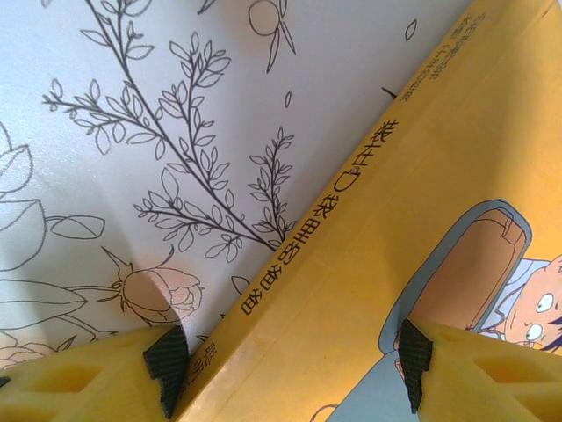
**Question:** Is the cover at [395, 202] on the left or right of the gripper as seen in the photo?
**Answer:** right

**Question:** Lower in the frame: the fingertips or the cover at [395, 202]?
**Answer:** the fingertips

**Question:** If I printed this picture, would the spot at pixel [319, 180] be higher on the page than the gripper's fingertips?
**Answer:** yes

